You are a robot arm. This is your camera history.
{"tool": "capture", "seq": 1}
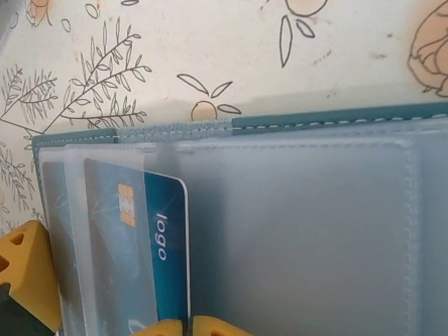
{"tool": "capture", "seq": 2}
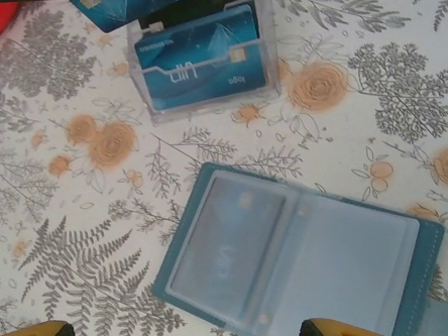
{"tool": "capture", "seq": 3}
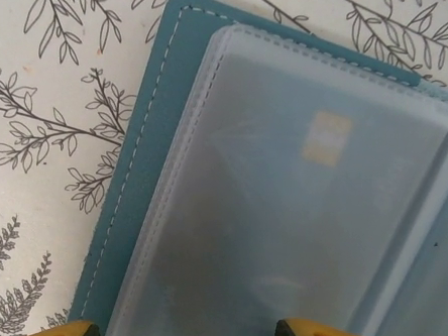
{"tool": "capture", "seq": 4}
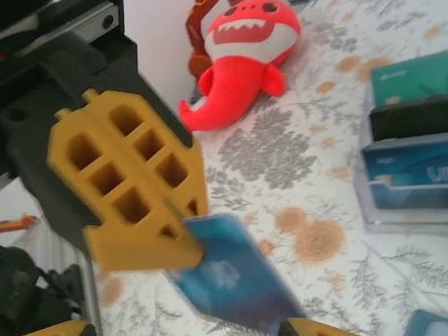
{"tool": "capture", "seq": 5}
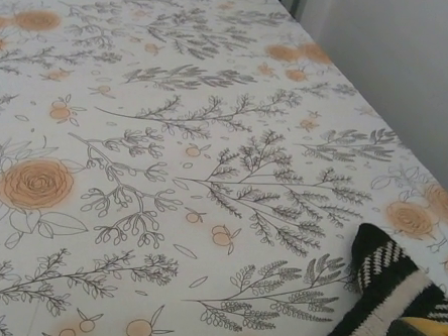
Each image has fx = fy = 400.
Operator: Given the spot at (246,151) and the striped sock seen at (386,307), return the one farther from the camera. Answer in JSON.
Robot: {"value": "spot at (246,151)"}
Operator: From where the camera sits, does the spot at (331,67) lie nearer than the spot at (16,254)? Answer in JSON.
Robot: {"value": false}
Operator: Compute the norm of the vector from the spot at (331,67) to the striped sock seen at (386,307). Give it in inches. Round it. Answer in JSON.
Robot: {"value_in": 10}
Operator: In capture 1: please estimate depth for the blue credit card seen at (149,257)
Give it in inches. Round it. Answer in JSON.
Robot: {"value_in": 4}
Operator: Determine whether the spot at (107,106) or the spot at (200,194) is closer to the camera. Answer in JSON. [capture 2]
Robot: {"value": "spot at (200,194)"}
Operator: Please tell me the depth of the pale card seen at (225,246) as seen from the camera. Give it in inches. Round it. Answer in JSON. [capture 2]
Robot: {"value_in": 10}
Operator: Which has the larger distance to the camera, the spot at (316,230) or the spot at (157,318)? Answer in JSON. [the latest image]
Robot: {"value": "spot at (316,230)"}
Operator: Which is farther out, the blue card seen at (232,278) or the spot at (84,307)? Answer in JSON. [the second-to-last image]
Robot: {"value": "spot at (84,307)"}
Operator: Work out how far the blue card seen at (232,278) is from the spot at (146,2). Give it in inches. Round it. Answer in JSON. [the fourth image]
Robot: {"value_in": 24}
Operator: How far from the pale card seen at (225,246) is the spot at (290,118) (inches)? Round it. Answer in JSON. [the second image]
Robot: {"value_in": 4}
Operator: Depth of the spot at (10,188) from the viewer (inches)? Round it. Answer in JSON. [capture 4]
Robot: {"value_in": 27}
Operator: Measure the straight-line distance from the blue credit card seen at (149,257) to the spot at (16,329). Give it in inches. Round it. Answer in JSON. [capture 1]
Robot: {"value_in": 2}
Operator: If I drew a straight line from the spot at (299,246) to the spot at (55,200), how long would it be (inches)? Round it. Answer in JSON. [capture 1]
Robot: {"value_in": 4}
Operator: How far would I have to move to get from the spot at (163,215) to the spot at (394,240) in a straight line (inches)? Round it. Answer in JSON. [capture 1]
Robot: {"value_in": 2}
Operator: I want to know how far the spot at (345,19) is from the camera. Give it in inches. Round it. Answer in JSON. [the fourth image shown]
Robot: {"value_in": 22}
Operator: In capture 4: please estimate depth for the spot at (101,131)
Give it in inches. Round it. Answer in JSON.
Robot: {"value_in": 5}
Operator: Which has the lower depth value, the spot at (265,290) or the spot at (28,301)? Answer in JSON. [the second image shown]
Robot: {"value": "spot at (265,290)"}
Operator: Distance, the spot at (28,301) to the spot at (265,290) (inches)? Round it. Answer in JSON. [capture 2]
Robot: {"value_in": 8}
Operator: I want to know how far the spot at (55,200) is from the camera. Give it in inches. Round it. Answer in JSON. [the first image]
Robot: {"value_in": 5}
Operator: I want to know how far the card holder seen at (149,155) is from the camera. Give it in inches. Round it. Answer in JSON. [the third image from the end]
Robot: {"value_in": 4}
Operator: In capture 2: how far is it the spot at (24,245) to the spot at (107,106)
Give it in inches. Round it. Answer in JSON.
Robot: {"value_in": 6}
